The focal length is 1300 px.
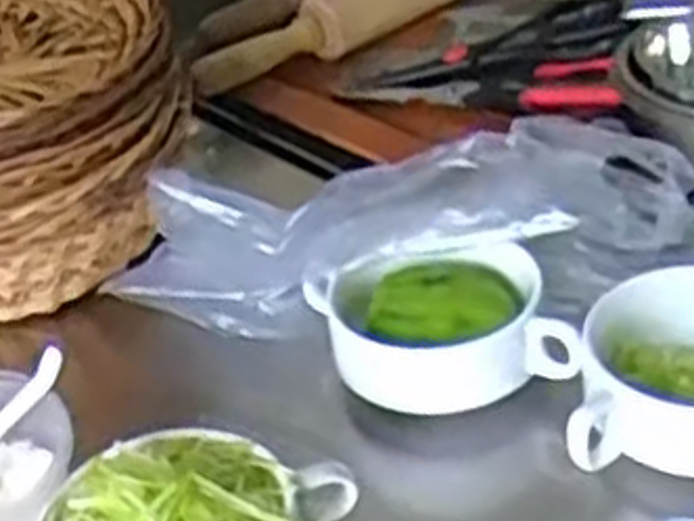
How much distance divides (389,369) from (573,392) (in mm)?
85

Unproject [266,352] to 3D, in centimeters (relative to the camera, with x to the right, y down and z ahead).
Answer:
(-4.1, 4.7, 66.5)

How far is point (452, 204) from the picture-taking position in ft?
2.008

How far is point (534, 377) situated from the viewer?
60.1cm

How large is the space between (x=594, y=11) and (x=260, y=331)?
337mm

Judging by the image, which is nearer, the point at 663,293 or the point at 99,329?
the point at 663,293

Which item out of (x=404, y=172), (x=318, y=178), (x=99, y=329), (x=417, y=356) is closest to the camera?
(x=417, y=356)

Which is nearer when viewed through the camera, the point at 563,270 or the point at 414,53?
the point at 563,270

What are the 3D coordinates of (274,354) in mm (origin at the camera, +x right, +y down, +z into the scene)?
(-37, 48, 666)

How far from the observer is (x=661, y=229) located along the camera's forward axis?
618mm

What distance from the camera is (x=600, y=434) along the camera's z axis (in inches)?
21.86

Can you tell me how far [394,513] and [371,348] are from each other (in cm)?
7.3

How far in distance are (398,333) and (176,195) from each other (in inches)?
6.47

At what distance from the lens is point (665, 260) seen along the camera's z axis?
0.619m

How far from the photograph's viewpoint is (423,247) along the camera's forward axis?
605mm

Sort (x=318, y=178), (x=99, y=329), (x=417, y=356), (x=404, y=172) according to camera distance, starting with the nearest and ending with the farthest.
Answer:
(x=417, y=356), (x=404, y=172), (x=99, y=329), (x=318, y=178)

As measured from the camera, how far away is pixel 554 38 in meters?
0.844

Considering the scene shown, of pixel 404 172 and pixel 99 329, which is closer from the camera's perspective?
pixel 404 172

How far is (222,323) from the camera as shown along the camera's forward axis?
0.662 metres

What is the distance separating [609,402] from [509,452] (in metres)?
0.081

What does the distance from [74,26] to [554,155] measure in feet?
1.002

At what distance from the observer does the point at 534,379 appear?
1.975 ft

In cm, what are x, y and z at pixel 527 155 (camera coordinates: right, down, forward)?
(8.5, -4.9, 61.6)
